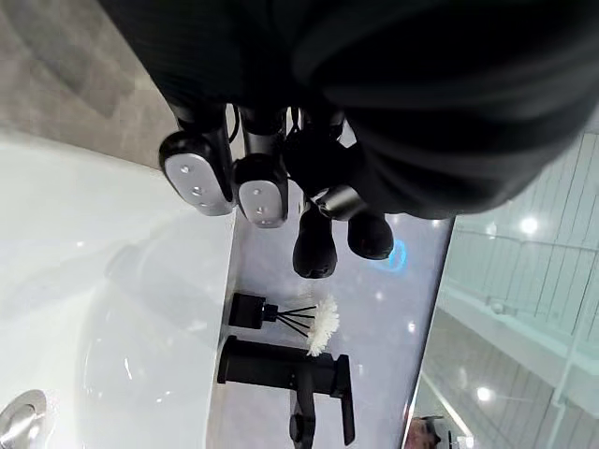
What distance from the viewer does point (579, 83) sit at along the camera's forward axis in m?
0.044

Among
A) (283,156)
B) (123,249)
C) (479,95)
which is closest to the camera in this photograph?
(479,95)

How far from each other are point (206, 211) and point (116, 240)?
148 mm

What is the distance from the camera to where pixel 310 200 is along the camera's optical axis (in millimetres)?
103

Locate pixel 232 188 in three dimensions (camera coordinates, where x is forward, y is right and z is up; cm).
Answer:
(10.0, -2.6, 1.6)

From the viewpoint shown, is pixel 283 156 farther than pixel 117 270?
No

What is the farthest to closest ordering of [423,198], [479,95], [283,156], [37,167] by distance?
[37,167] → [283,156] → [423,198] → [479,95]

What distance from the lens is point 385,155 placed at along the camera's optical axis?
0.208 ft

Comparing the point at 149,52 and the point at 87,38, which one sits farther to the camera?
the point at 87,38

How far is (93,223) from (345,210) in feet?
0.607

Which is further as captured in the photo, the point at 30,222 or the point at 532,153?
the point at 30,222

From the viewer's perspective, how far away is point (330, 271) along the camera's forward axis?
0.120 meters

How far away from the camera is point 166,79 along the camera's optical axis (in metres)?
0.070

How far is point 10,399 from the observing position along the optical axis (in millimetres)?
191

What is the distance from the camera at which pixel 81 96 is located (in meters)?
0.161

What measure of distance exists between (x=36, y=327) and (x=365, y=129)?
0.246 meters

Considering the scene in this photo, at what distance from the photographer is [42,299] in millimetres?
181

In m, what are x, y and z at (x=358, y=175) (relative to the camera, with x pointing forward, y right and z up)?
(0.078, 0.015, 0.016)

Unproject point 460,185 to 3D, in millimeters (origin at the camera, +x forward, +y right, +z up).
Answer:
(60, 33, 10)

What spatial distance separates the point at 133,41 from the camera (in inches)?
2.38

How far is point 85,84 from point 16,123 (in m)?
0.043

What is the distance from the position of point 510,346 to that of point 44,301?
56.9cm

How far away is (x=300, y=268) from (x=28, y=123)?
0.504 ft
